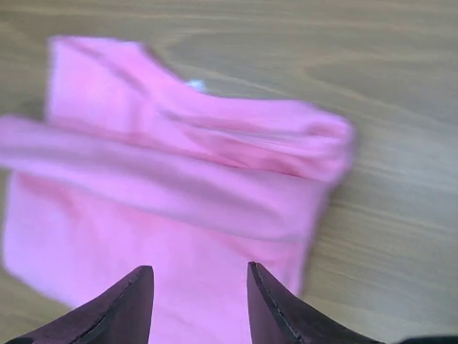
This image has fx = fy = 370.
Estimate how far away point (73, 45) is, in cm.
30.1
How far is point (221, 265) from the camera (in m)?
0.279
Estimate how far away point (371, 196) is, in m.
0.258
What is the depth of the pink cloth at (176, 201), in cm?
28.1
